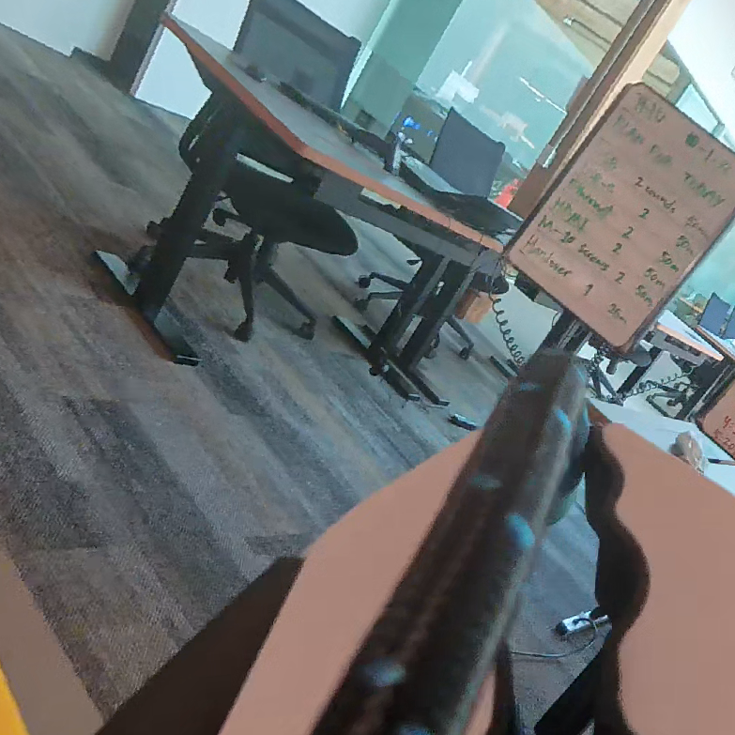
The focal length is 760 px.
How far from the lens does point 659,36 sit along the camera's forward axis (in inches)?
167.30

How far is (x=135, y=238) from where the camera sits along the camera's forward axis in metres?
3.130

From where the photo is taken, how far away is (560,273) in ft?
3.785

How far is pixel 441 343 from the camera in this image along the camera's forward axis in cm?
412.1

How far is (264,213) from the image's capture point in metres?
2.766
